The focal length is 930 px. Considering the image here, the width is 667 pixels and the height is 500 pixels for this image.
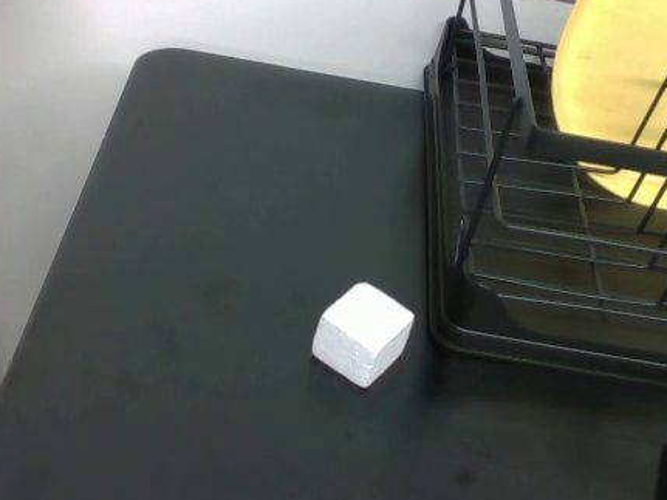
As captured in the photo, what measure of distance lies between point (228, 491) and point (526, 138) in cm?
20.0

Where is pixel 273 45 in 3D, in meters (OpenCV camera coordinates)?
(-0.044, -0.149, 0.686)

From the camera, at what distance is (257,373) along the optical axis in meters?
0.455

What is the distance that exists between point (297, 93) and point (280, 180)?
4.26 inches

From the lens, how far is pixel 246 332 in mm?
476

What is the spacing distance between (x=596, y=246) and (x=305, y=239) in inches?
6.78

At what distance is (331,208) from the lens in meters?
0.570

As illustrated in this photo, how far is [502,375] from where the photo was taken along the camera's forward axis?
484 mm

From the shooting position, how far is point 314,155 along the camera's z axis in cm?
61.1

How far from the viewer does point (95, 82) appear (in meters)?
0.713

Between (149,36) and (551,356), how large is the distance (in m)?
0.381

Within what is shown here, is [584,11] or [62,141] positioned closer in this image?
[584,11]

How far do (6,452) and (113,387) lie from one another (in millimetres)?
55

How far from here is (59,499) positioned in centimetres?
38.4

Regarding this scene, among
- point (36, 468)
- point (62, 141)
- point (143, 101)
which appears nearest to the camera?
point (36, 468)

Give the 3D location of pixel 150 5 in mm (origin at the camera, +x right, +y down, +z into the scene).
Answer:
(-128, -173, 670)

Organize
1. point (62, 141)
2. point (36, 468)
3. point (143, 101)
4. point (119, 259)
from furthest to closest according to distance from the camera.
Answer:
point (62, 141) → point (143, 101) → point (119, 259) → point (36, 468)

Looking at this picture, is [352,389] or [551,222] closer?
[352,389]

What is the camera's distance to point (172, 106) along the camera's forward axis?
0.624m

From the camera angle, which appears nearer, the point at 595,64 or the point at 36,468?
the point at 36,468

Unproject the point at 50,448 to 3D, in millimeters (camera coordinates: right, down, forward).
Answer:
(-120, 84, 403)

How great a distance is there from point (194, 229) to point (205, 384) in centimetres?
11.6

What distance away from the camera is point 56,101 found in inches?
28.51
